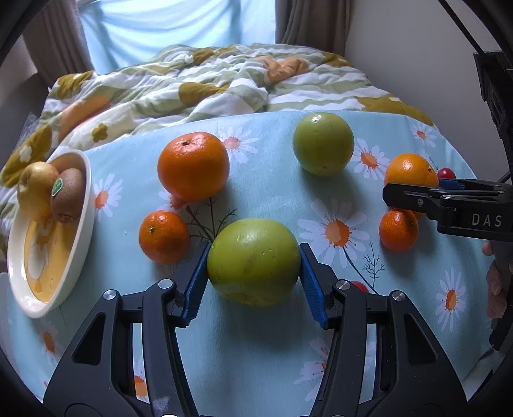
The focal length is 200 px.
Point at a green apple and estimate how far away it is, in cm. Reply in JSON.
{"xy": [253, 261], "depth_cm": 8.7}
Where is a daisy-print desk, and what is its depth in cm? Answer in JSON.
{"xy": [273, 353], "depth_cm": 9.9}
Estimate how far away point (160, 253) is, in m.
0.114
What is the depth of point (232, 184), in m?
0.169
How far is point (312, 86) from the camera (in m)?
0.617
